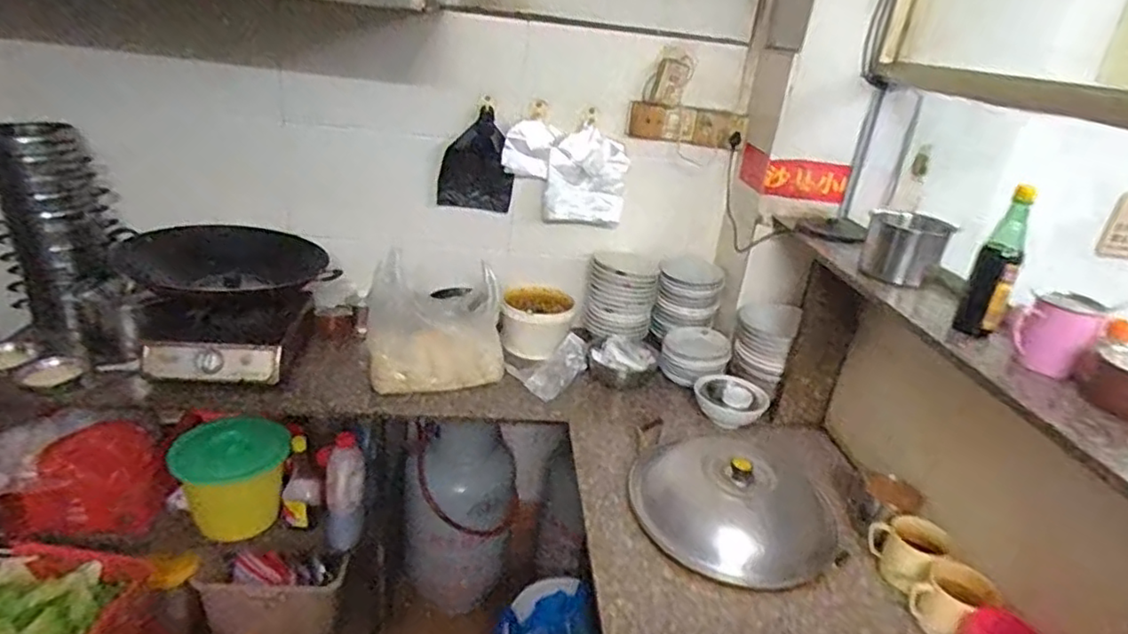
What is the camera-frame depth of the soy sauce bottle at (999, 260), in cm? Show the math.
Edges: (1027, 184), (971, 337)
True size across the line of sight ≈ 25.0 cm
Size in pixels = √((1027 − 971)² + (337 − 184)²) = 163 px
Focal length ≈ 640 px
Distance from the camera = focal length × true size ÷ size in pixels = 640 × 25.0 ÷ 163 = 98.2 cm
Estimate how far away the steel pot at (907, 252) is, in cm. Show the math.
Edges: (870, 212), (954, 233)
True size across the line of sight ≈ 16.7 cm
Size in pixels = √((954 − 870)² + (233 − 212)²) = 87 px
Distance from the camera = focal length × true size ÷ size in pixels = 640 × 16.7 ÷ 87 = 122.9 cm
